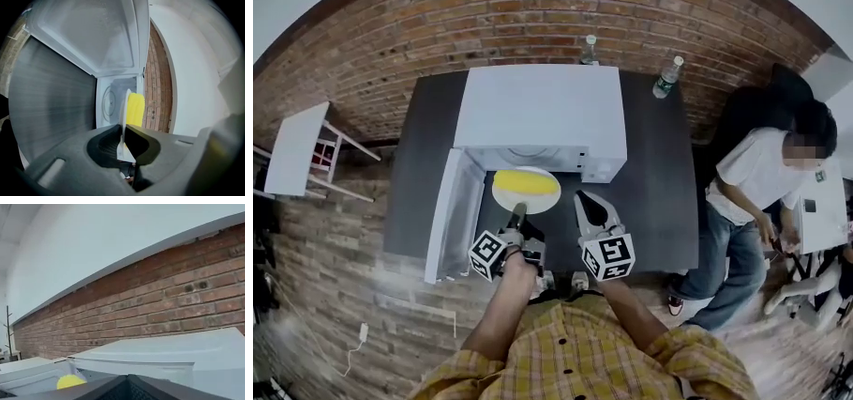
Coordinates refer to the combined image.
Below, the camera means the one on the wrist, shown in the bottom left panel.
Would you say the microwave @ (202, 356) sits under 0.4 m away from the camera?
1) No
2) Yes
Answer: 2
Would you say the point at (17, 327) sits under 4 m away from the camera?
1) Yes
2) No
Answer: 1
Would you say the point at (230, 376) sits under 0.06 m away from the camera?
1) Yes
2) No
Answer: 2
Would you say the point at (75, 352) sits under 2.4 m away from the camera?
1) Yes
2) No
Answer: 1
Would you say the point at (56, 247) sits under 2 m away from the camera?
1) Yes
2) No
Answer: 1
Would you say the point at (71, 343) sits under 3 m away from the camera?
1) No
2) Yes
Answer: 2
